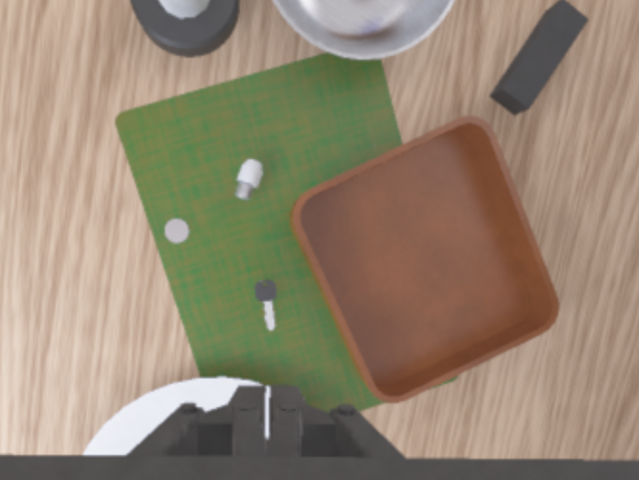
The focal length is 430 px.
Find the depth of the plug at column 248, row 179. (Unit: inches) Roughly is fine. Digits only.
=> 15
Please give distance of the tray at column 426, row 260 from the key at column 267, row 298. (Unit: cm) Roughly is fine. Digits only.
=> 15
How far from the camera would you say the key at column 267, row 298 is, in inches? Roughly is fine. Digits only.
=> 15
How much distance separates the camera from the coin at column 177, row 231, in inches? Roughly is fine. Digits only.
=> 15
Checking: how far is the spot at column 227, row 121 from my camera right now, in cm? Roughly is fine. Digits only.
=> 39
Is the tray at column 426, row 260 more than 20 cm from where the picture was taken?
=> Yes
